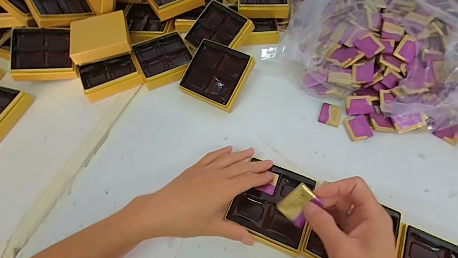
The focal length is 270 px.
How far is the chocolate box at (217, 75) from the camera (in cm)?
45.3
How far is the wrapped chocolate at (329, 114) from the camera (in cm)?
43.8
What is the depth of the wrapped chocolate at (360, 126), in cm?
41.9
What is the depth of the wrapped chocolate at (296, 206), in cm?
28.6
